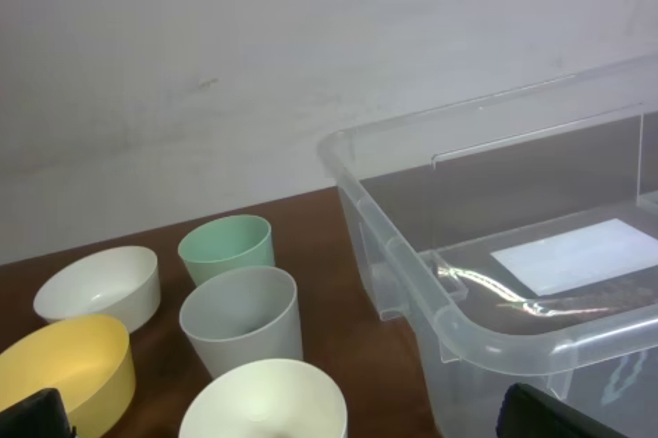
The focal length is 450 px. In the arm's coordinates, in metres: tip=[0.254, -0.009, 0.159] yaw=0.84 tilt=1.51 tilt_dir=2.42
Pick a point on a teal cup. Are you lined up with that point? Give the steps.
Teal cup: at (227, 244)
Where the gripper would land if it went straight down: below the picture
Offset right in the picture ≈ -0.075 m
Offset up in the picture ≈ 0.285 m
Picture right, in the arm's axes = (cos(yaw), sin(yaw)) = (cos(0.84), sin(0.84)) = (0.667, 0.745)
Picture up, in the arm's axes = (-sin(yaw), cos(yaw)) = (-0.745, 0.667)
Move = offset right × picture right + offset up × picture up = -0.075 × (0.667, 0.745) + 0.285 × (-0.745, 0.667) = (-0.262, 0.134) m
New position = tip + move = (0.254, -0.009) + (-0.262, 0.134) = (-0.008, 0.125) m
Distance to move = √((-0.262)² + 0.134²) = 0.294 m
Lined up (within 0.02 m)? 0.294 ≥ 0.02, so no
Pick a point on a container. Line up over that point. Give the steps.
Container: at (536, 196)
Where the gripper would land if it went straight down: below the picture
Offset right in the picture ≈ 0.208 m
Offset up in the picture ≈ 0.322 m
Picture right, in the arm's axes = (cos(yaw), sin(yaw)) = (cos(0.84), sin(0.84)) = (0.667, 0.745)
Picture up, in the arm's axes = (-sin(yaw), cos(yaw)) = (-0.745, 0.667)
Move = offset right × picture right + offset up × picture up = 0.208 × (0.667, 0.745) + 0.322 × (-0.745, 0.667) = (-0.101, 0.370) m
New position = tip + move = (0.254, -0.009) + (-0.101, 0.370) = (0.153, 0.361) m
Distance to move = √((-0.101)² + 0.370²) = 0.384 m
Already lined up (within 0.02 m)? 0.384 ≥ 0.02, so no
